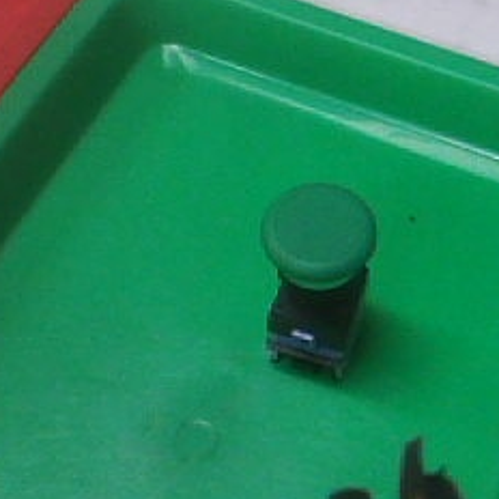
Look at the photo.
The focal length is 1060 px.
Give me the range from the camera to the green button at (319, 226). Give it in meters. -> 0.340m
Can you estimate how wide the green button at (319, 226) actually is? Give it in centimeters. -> 3.7cm
